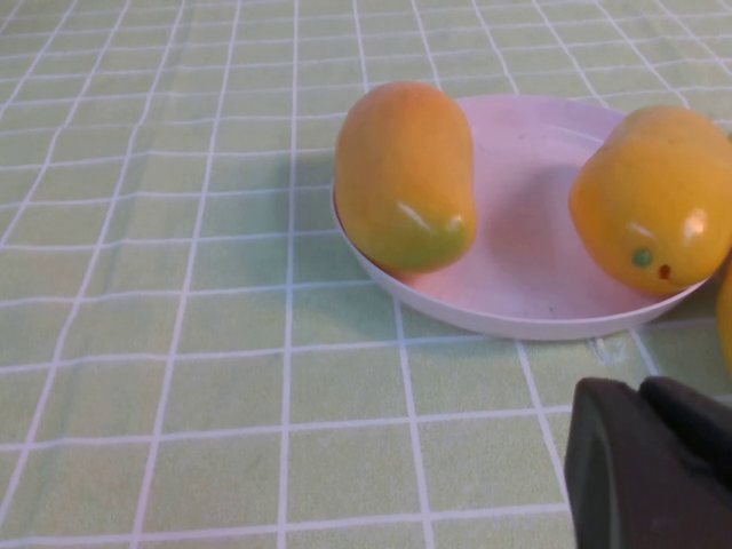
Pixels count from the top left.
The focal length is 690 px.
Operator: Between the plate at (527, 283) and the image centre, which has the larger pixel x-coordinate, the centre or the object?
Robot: the object
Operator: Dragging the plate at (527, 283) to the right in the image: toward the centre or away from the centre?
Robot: away from the centre
